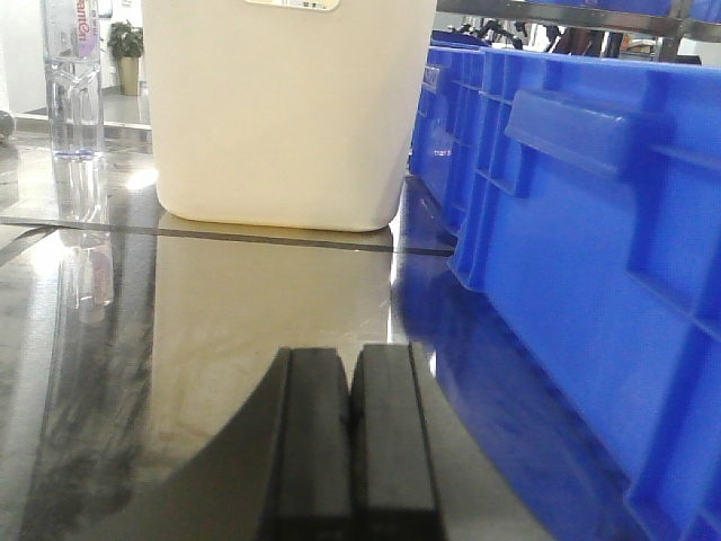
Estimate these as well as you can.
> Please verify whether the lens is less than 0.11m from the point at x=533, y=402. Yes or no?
no
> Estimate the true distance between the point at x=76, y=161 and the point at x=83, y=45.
0.128m
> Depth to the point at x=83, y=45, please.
0.619m
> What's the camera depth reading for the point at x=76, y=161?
0.641m
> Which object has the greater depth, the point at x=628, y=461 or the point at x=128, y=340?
the point at x=128, y=340
